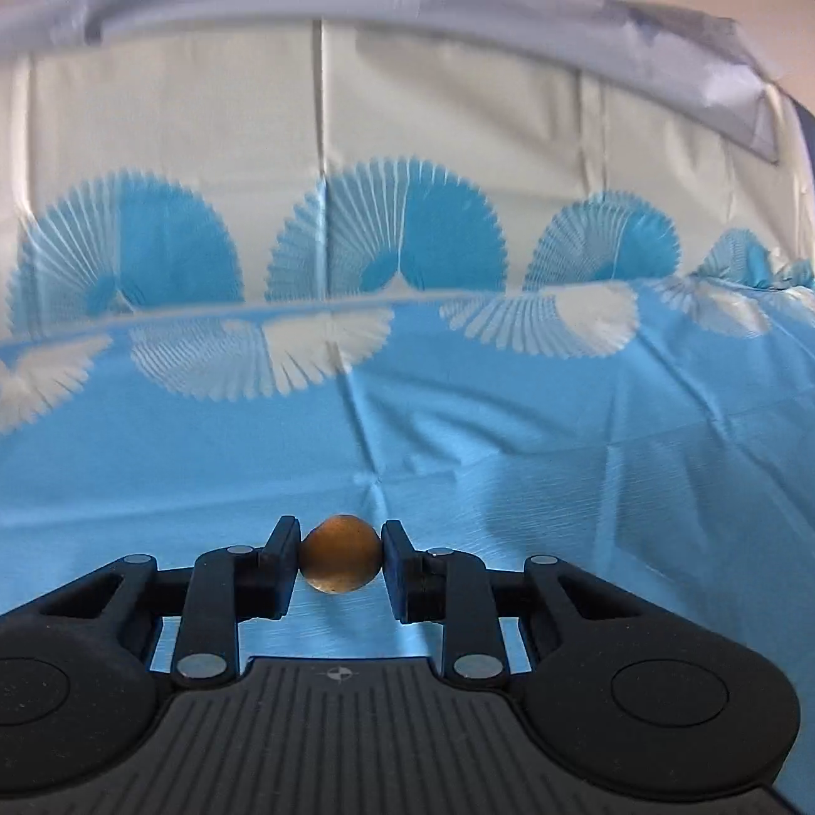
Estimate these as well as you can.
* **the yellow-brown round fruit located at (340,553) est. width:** 23 mm.
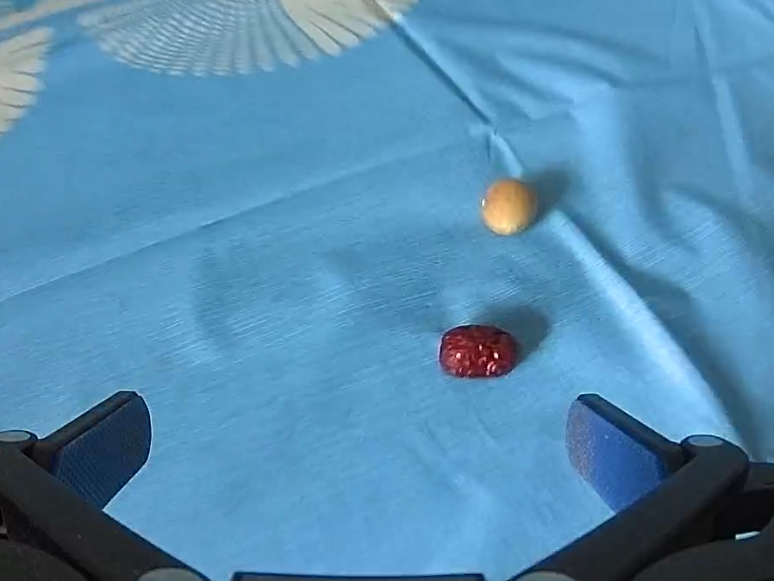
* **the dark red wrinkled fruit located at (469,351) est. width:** 20 mm.
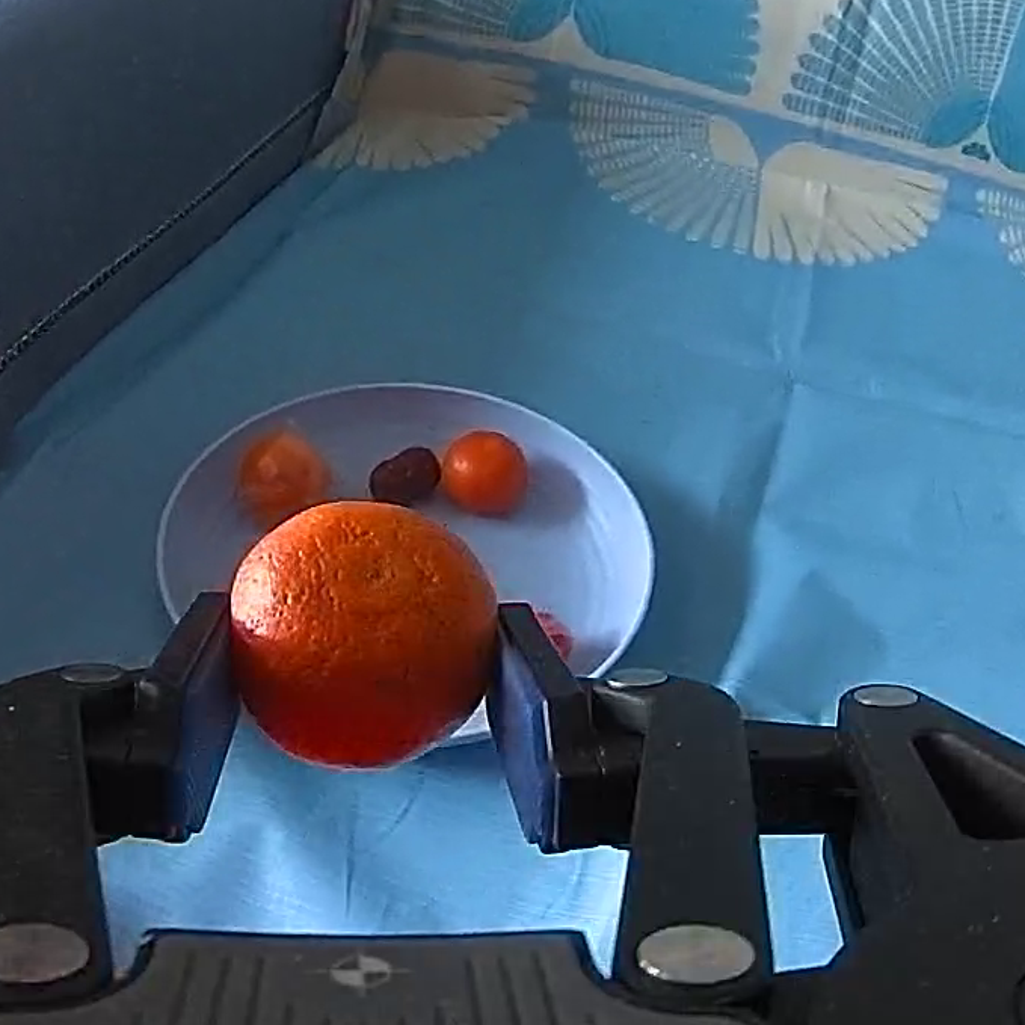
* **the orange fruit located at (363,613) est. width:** 31 mm.
